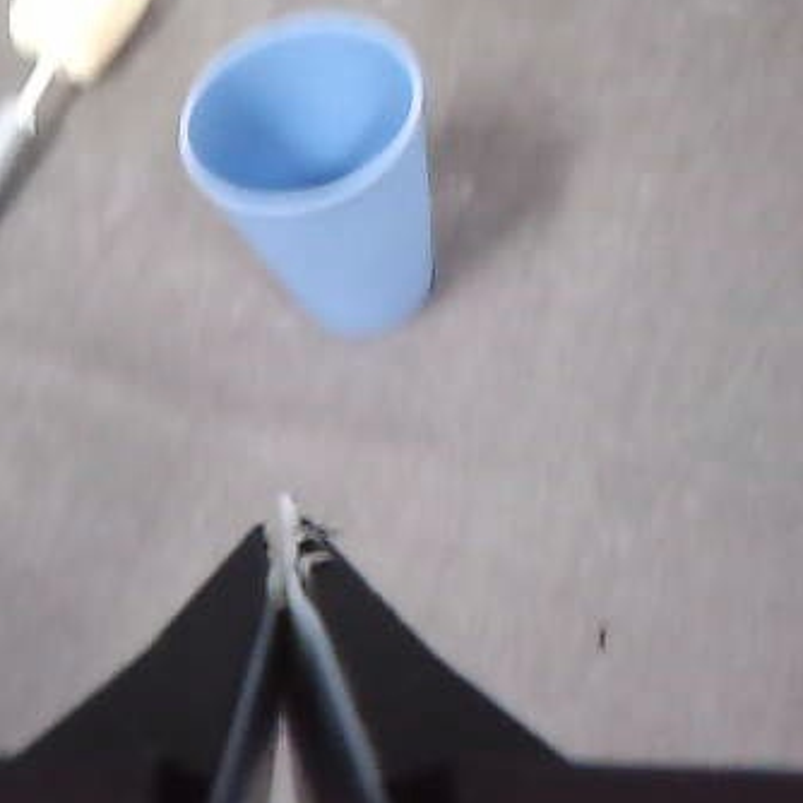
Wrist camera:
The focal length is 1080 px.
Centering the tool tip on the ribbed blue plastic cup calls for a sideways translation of 7 millimeters to the right.
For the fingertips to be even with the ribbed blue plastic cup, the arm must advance 295 millimeters.
